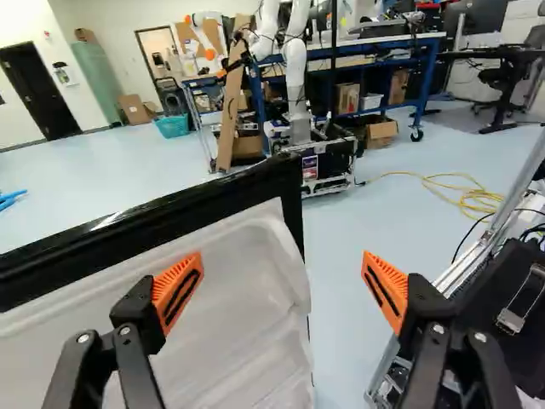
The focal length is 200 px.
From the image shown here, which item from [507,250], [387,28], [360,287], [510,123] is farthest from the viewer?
[510,123]

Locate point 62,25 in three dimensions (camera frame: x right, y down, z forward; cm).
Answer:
(-462.4, -396.2, 396.8)

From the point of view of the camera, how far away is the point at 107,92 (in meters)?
4.826

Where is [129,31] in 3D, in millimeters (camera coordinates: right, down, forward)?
(-3630, -4307, 4679)

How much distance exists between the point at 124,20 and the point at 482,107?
7.595 metres

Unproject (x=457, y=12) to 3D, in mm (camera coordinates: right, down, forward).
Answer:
(2332, -2643, 2531)

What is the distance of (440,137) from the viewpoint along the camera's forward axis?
2.421 m

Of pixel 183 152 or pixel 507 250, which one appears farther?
pixel 183 152

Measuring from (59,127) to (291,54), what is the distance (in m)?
6.616

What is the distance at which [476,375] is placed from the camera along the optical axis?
9.0 centimetres

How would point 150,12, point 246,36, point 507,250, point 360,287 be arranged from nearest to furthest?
point 507,250, point 360,287, point 246,36, point 150,12

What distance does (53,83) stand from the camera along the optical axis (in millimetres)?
4350

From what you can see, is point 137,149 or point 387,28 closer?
point 387,28

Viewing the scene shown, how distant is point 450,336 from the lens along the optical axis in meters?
0.100

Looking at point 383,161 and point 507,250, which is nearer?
point 507,250

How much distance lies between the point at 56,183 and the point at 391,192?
3802 mm

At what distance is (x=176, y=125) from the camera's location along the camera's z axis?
3.583 metres

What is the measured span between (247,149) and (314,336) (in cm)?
192.0

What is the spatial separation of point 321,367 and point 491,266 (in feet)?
1.993

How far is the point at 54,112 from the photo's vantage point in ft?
15.111

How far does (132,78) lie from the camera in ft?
16.853

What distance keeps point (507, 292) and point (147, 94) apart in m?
7.178

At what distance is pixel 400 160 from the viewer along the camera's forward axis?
2.037 m
